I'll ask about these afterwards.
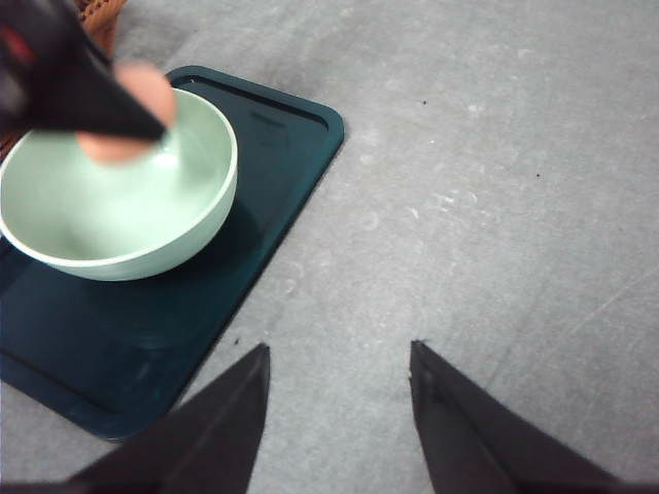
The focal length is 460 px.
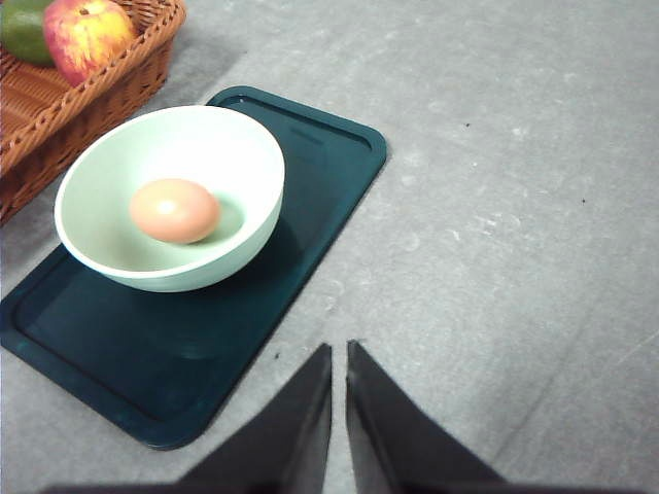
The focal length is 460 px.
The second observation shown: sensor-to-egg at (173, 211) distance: 28.1 cm.
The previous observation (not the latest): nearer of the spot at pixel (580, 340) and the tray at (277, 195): The spot at pixel (580, 340).
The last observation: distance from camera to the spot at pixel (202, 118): 31.1 cm.
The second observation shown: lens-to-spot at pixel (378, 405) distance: 9.0 cm.
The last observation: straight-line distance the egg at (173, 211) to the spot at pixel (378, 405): 22.5 cm.
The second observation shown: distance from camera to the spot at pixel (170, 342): 28.2 cm.
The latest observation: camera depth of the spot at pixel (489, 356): 27.2 cm.
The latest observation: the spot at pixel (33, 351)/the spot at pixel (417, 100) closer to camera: The spot at pixel (33, 351).
